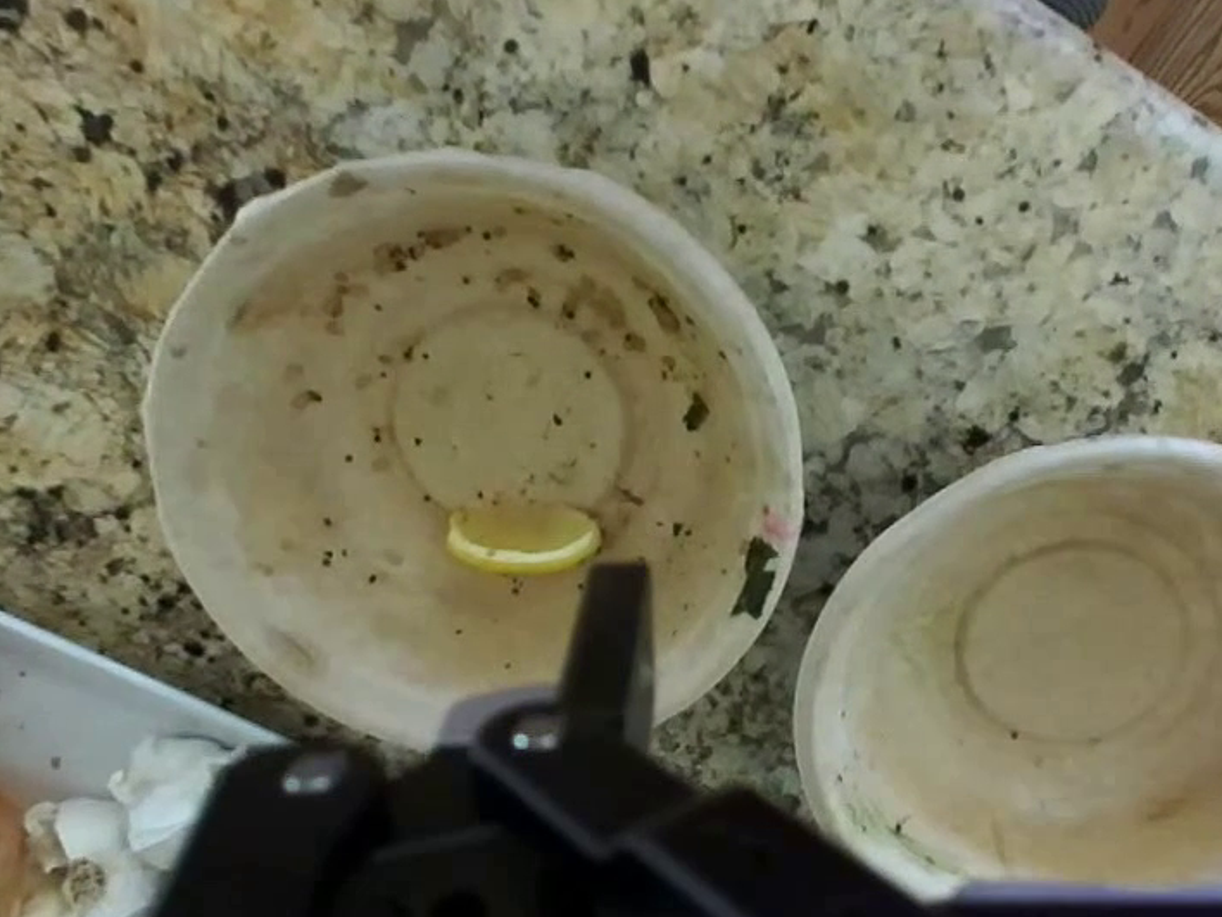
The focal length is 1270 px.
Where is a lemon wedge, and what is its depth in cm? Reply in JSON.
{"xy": [529, 539], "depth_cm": 46.2}
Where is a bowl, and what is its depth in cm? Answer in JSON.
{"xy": [459, 337], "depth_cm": 44.3}
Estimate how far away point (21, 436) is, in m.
0.469
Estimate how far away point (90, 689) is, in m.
0.485
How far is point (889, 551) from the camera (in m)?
0.409
